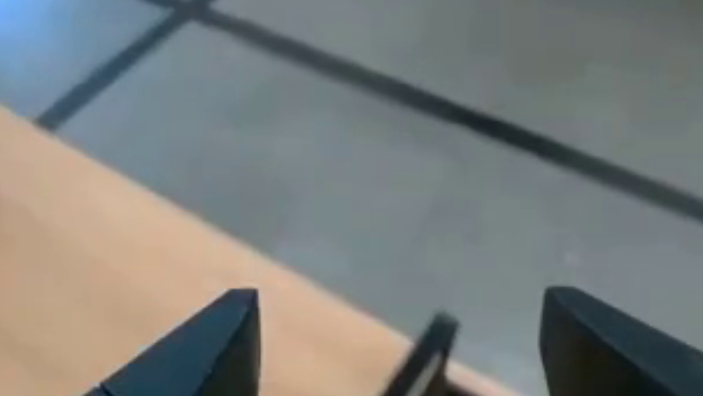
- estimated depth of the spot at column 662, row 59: 2.04 meters
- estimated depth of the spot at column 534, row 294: 1.55 meters
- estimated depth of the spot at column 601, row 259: 1.61 meters
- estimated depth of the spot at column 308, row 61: 2.02 meters
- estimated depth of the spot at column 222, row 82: 1.96 meters
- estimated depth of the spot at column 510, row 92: 1.95 meters
